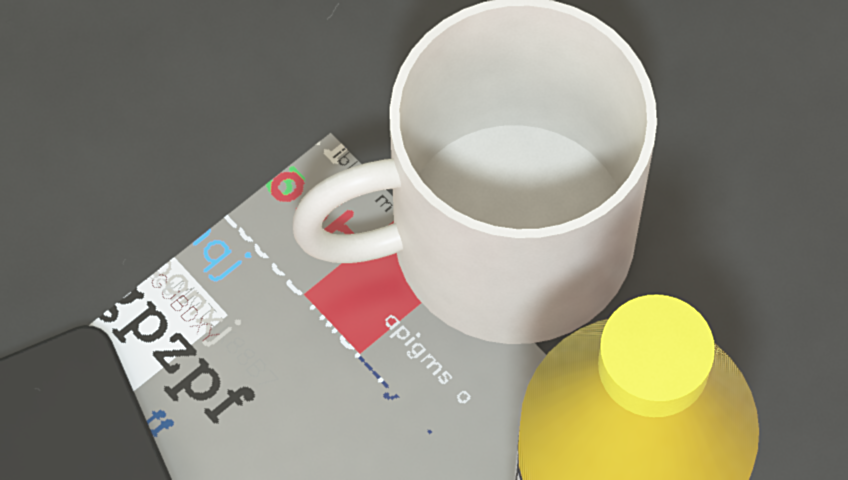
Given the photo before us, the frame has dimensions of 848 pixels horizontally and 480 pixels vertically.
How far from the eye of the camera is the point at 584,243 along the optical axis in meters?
0.833

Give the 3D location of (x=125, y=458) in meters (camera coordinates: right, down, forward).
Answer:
(-0.103, 0.076, 0.881)

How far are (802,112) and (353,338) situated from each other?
18.8 cm

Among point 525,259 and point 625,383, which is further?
point 525,259

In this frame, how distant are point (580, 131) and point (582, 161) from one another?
0.013 metres

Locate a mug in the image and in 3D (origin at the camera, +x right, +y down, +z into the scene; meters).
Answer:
(506, 158), at (0.030, -0.030, 0.929)

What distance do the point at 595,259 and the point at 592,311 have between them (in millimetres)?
52

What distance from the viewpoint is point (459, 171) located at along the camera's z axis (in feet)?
3.042

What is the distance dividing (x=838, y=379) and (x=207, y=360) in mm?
224

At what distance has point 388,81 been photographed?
37.28 inches

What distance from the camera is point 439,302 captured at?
89.5 centimetres

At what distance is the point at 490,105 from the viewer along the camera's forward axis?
3.007 ft

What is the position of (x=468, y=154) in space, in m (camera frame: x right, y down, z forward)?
(0.016, -0.031, 0.930)

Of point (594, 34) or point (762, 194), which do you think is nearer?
point (594, 34)

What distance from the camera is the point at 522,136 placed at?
93.3cm

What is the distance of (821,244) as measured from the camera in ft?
3.020

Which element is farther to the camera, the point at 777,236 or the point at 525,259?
the point at 777,236

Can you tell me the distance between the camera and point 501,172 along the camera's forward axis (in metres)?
0.927
